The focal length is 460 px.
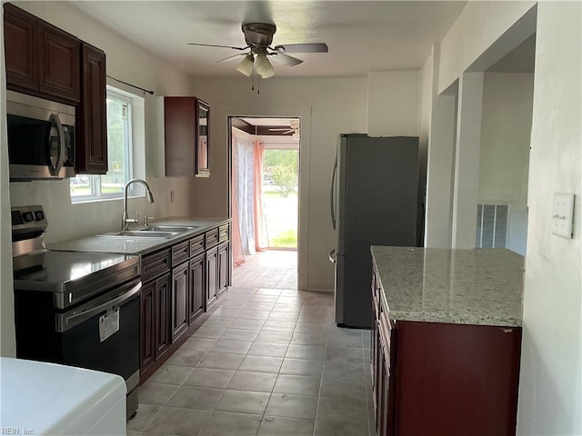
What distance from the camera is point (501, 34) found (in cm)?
220

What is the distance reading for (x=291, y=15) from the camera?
3.19 metres

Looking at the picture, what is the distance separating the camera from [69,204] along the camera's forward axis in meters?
3.06

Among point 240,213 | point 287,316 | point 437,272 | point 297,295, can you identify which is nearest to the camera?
point 437,272

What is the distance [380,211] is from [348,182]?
0.38 metres

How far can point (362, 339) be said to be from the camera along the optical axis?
3.82 metres

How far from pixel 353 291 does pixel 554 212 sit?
2984 millimetres

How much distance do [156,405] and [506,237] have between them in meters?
3.24

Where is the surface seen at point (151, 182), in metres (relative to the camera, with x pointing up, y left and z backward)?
(0.34, 1.32, -4.33)

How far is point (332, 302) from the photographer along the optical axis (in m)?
4.96

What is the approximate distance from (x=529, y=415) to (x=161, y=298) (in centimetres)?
227

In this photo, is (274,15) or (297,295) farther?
(297,295)

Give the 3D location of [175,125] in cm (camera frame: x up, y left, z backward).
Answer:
(88, 109, -435)

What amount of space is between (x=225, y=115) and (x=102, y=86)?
2.58 metres

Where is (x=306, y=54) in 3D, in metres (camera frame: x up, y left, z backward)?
(1.51, -0.14, -4.23)

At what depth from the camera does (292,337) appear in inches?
150

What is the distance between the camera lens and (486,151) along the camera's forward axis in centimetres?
414

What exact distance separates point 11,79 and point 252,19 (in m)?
1.73

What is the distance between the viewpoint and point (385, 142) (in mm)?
4012

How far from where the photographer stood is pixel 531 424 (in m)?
1.42

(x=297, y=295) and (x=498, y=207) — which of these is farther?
(x=297, y=295)

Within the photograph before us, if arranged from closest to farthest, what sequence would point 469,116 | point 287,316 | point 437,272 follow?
point 437,272 < point 469,116 < point 287,316
